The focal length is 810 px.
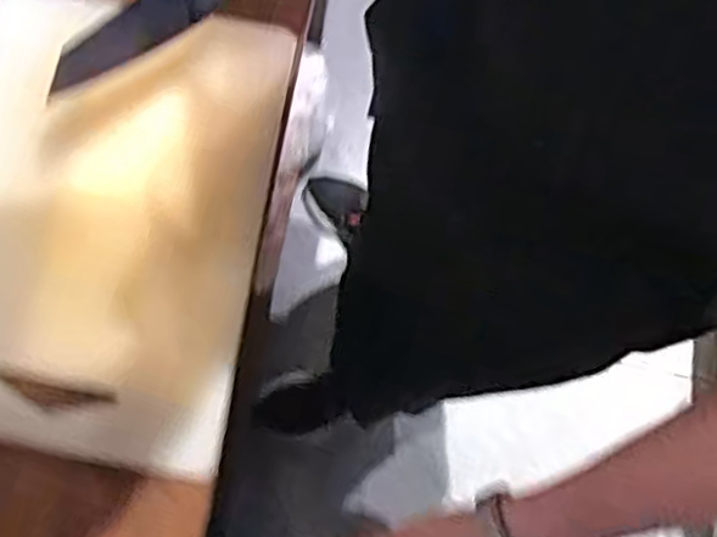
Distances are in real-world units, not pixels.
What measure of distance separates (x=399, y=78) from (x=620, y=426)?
647mm

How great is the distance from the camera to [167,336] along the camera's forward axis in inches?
22.84

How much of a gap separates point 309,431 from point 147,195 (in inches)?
31.51

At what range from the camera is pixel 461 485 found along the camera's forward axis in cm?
133.9

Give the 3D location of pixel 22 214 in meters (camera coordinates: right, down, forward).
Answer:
(-0.253, -0.040, 0.574)

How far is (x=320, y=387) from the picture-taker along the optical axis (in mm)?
1349

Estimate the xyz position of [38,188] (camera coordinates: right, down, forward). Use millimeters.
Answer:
(-244, -61, 580)

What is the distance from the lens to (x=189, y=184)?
0.604 metres

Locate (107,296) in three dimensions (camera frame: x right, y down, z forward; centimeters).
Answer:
(-18.8, 2.1, 58.2)

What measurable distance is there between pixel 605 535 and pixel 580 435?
93.5 cm

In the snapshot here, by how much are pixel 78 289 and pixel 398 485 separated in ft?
2.806

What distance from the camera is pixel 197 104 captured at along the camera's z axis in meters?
0.612

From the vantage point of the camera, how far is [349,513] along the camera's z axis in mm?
1303

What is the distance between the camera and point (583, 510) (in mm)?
468

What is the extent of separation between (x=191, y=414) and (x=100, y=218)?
163 millimetres

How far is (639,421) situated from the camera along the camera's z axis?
134.0cm

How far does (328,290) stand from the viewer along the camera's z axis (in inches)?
54.27
